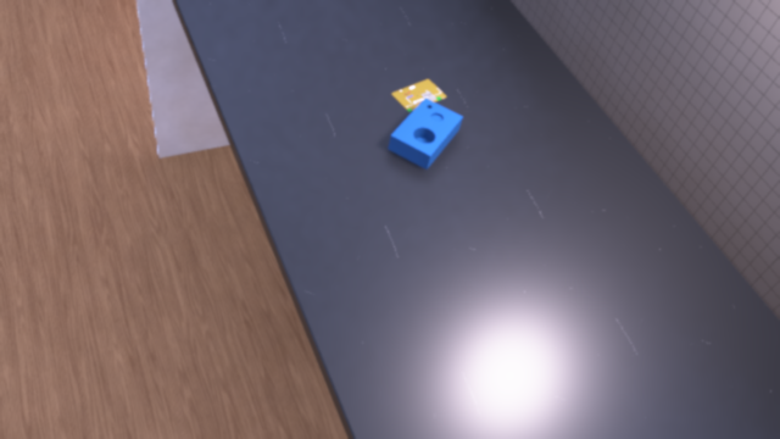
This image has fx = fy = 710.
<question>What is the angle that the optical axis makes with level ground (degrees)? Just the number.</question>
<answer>50</answer>
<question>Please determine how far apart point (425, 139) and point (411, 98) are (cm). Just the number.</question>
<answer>11</answer>
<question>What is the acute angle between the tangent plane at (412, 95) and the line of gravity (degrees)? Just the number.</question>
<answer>90</answer>
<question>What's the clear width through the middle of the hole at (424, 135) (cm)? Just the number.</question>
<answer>4</answer>
